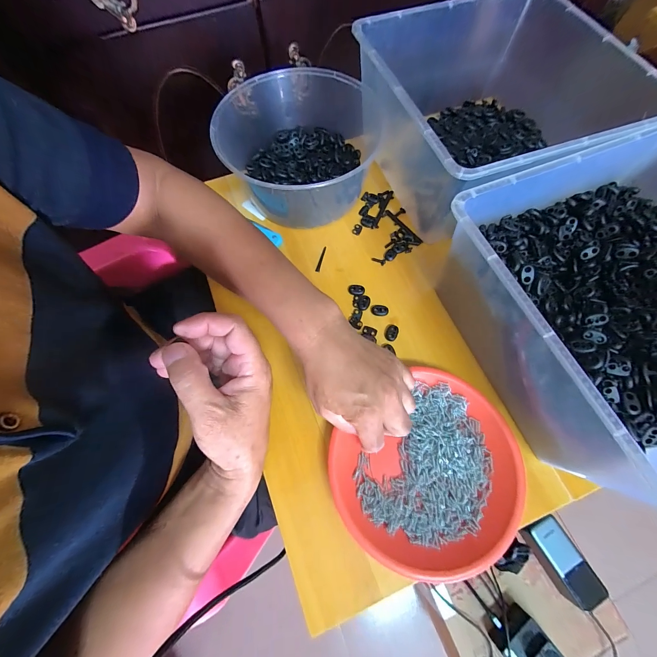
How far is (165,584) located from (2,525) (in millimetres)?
125

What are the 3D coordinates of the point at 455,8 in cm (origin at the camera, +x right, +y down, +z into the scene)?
(18.0, -45.2, 40.0)

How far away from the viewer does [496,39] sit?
17.54 inches

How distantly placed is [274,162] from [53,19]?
29.1 cm

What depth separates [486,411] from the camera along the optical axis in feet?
1.038

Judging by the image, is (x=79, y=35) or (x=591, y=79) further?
(x=591, y=79)

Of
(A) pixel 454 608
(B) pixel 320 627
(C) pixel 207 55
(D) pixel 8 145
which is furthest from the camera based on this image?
(A) pixel 454 608

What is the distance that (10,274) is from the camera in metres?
0.188

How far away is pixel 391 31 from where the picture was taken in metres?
0.400

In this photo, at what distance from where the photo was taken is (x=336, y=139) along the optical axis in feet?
1.505

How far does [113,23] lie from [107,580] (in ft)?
2.060

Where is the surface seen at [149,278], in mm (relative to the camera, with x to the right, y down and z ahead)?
(-292, -82, 462)

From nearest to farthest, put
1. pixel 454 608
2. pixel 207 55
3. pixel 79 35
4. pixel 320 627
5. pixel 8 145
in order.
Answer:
1. pixel 8 145
2. pixel 320 627
3. pixel 79 35
4. pixel 207 55
5. pixel 454 608

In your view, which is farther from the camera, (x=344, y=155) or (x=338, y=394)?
(x=344, y=155)

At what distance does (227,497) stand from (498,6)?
2.332ft

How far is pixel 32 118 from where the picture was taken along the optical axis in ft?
0.641

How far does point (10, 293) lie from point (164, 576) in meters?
0.237

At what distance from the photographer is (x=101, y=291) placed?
0.962 ft

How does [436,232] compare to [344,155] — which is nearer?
[436,232]

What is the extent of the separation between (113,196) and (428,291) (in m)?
0.368

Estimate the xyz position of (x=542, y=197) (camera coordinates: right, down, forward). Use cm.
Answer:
(23.7, -14.5, 31.4)

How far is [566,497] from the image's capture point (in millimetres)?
301

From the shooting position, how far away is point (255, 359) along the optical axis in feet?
0.733
